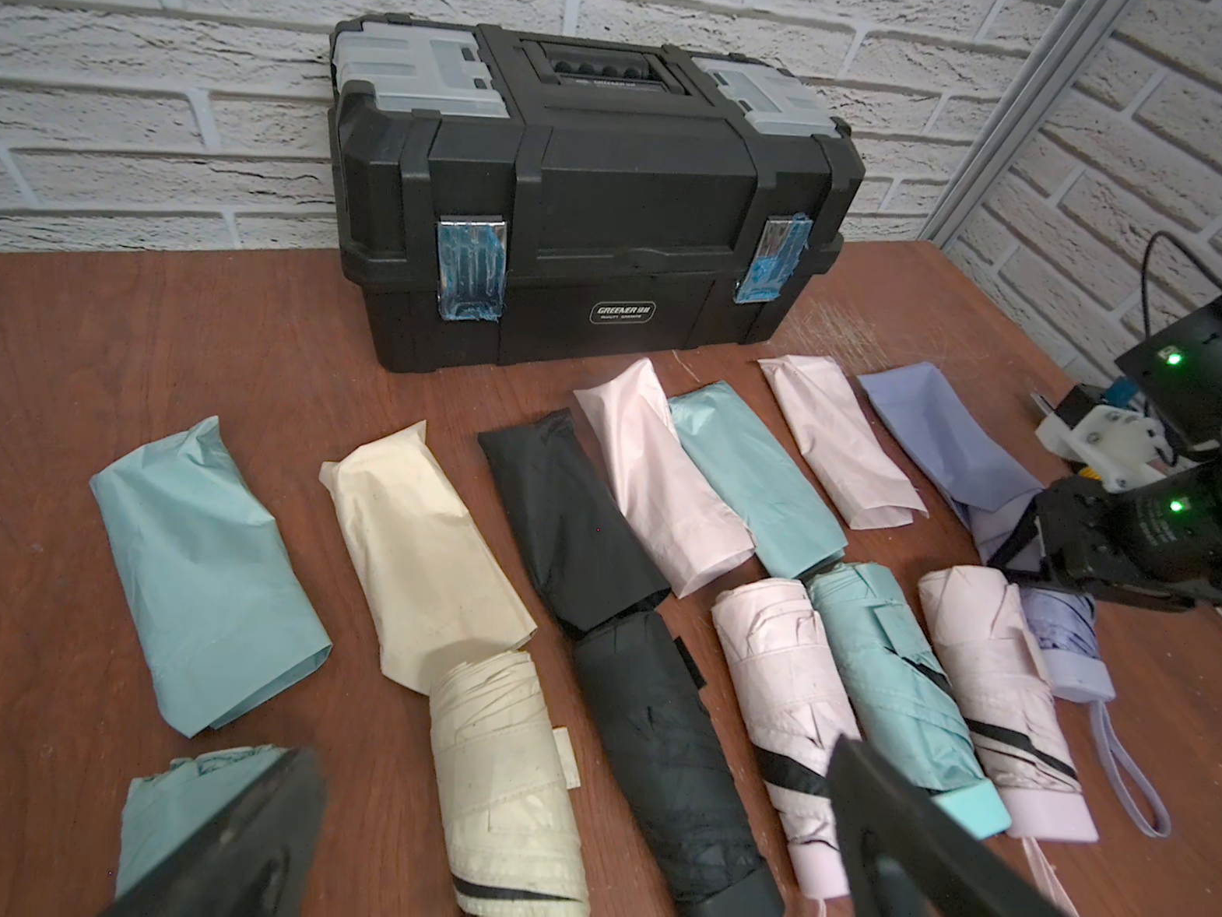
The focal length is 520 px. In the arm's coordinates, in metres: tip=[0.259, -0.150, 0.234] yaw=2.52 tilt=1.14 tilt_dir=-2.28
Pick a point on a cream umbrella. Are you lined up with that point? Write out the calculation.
Cream umbrella: at (507, 782)
Spot straight below the gripper: (503, 843)
Error right in the picture ~ 0.000 m
Error up in the picture ~ 0.022 m
Picture right, in the arm's axes = (cos(yaw), sin(yaw)) = (cos(2.52), sin(2.52)) = (-0.813, 0.582)
Picture up, in the arm's axes = (-sin(yaw), cos(yaw)) = (-0.582, -0.813)
Move = error right * picture right + error up * picture up = 0.000 * (-0.813, 0.582) + 0.022 * (-0.582, -0.813) = (-0.013, -0.018) m
Target = tip + move = (0.259, -0.150) + (-0.013, -0.018) = (0.246, -0.168) m
Length of the move = sqrt((-0.013)**2 + (-0.018)**2) = 0.022 m
Lined up (within 0.02 m)? 0.022 >= 0.02, so no
